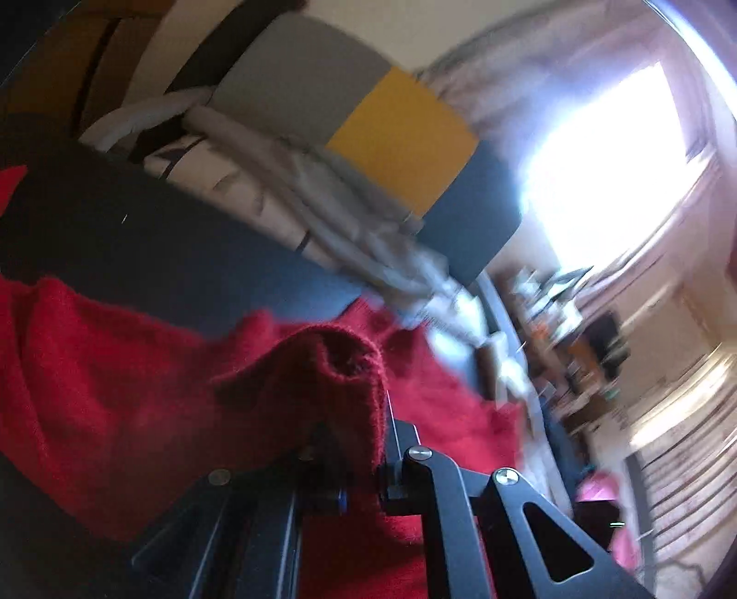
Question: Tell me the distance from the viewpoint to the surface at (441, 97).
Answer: Roughly 713 mm.

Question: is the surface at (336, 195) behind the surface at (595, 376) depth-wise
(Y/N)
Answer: N.

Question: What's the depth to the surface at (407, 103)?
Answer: About 659 mm from the camera.

